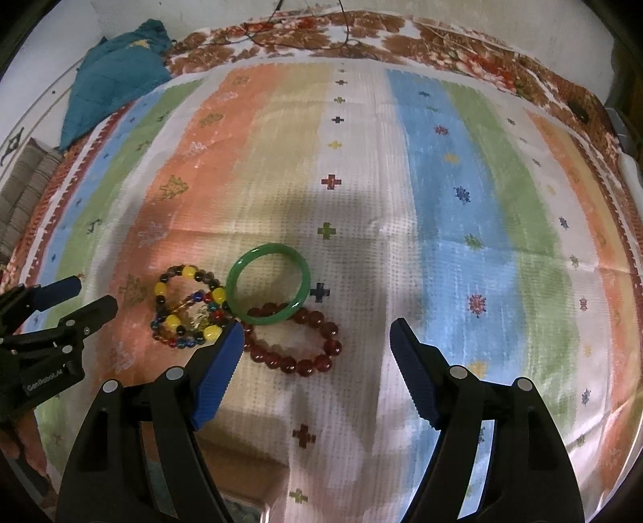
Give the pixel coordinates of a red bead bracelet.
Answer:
[289, 364]

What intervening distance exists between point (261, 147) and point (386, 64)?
353 mm

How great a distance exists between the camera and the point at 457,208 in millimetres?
221

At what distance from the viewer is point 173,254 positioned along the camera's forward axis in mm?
217

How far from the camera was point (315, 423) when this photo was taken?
153mm

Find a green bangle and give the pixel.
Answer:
[306,277]

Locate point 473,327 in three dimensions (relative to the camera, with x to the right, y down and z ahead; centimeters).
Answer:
(12.8, 5.4, 17.5)

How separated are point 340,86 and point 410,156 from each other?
19.1 centimetres

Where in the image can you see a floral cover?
[461,44]

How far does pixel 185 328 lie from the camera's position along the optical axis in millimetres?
183

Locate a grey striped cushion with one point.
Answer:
(24,188)

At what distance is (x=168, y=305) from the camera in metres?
0.196

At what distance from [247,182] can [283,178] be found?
1.59 inches

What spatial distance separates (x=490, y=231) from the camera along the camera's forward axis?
0.687 ft

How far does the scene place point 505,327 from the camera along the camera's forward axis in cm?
17.2

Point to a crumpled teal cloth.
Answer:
[117, 81]

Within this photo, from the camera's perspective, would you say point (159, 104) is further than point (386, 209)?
Yes

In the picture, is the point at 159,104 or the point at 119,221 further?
the point at 159,104

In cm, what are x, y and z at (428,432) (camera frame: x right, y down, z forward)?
(8.2, 12.9, 14.2)

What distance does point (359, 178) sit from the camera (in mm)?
240

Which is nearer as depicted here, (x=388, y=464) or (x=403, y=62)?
(x=388, y=464)

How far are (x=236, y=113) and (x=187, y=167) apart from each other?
11.9 cm
